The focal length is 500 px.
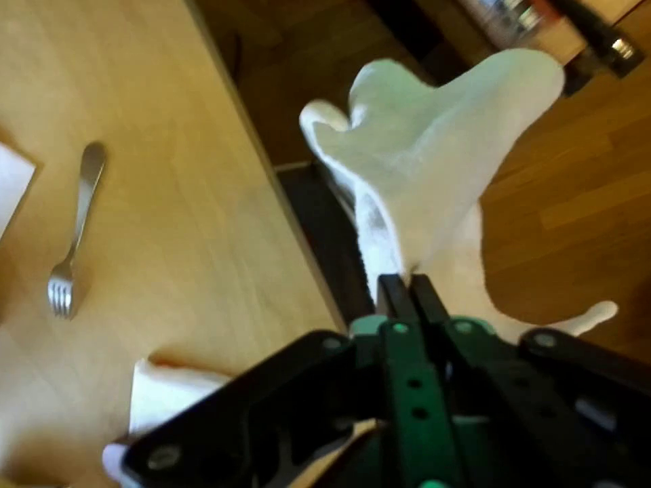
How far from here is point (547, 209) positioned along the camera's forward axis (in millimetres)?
1212

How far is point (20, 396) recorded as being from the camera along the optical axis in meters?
0.61

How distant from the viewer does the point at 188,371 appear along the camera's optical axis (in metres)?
0.56

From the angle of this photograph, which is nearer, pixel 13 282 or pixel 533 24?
pixel 533 24

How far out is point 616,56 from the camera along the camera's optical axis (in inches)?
15.29

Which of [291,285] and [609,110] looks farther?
[609,110]

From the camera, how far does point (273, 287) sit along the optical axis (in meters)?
0.54

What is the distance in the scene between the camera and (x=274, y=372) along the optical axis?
0.11m

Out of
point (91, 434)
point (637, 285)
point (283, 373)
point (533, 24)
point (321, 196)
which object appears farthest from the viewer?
point (637, 285)

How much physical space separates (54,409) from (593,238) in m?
1.17

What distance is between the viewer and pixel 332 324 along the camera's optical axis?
21.15 inches

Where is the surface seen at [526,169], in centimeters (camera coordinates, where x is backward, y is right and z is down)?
(-119.4, 47.8, -17.8)

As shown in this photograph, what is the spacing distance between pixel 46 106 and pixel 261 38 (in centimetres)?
70.6

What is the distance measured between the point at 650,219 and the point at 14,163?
1.28 metres

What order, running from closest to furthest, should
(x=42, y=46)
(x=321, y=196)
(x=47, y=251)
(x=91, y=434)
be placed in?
(x=42, y=46), (x=47, y=251), (x=91, y=434), (x=321, y=196)

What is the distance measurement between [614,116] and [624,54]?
877 millimetres

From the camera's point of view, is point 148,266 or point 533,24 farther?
point 148,266

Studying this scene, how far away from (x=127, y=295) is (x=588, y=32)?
0.51 metres

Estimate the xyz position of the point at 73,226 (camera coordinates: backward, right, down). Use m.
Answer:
(-0.547, -0.279, -0.020)

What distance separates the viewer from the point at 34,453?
62.8 centimetres

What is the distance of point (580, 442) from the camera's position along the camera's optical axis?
0.08 metres

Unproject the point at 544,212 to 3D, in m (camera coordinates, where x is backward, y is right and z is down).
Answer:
(-1.214, 0.530, -0.076)

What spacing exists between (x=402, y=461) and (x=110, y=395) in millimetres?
602
